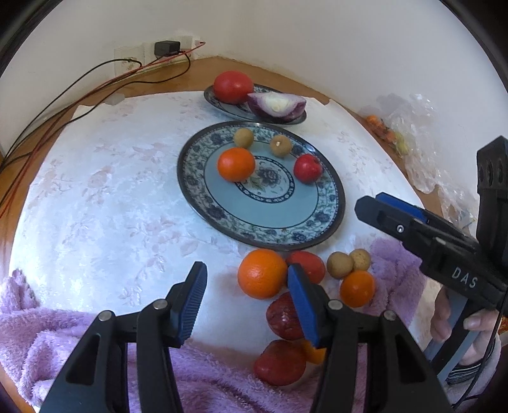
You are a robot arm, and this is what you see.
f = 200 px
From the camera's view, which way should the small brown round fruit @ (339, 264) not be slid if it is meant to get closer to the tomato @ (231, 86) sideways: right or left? Right.
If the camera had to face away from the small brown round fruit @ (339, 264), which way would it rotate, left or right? Left.
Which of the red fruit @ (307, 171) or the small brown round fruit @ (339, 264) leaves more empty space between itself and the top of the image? The small brown round fruit.
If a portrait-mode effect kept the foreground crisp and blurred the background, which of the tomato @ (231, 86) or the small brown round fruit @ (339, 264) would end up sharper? The small brown round fruit.
